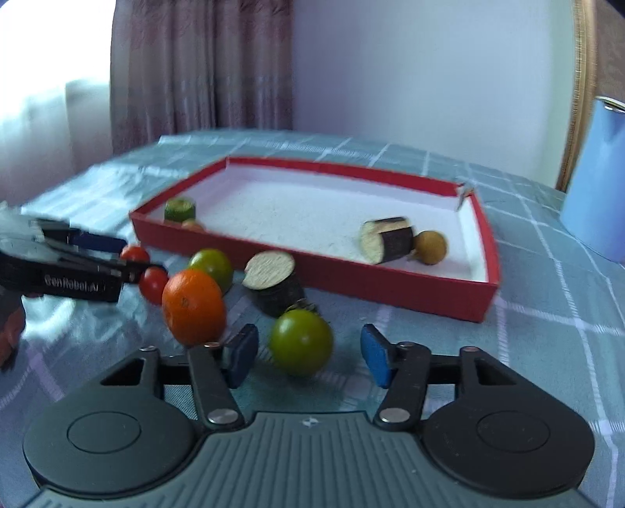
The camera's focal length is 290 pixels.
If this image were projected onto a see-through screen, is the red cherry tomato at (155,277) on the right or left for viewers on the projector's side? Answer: left
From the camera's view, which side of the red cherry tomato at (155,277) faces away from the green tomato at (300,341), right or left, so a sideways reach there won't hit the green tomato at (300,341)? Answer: left
